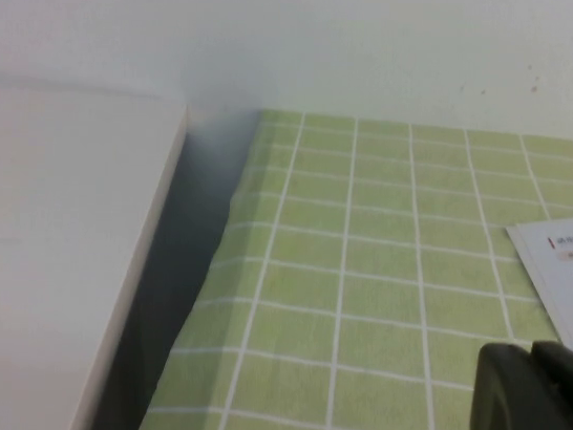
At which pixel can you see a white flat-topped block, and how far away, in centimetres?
column 50, row 264, 38.8 centimetres
